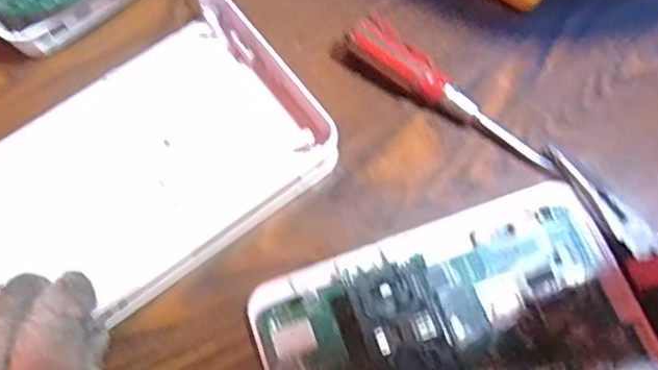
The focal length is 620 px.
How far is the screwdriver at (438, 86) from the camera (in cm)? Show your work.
Edges: (362, 19), (554, 176)
Physical size across the line of sight ≈ 13.4 cm
Size in pixels = √((554 - 362)² + (176 - 19)²) = 248 px
Depth = focal length × physical size / size in pixels = 620 × 13.4 / 248 = 33.5 cm
